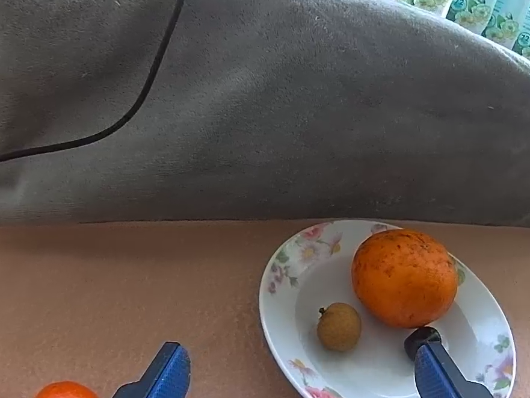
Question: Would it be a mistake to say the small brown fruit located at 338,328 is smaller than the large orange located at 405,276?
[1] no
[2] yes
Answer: [1]

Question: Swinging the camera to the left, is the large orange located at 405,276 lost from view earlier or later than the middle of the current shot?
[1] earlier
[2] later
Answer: [1]

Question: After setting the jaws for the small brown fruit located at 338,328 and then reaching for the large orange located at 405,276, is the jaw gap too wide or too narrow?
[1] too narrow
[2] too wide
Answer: [1]

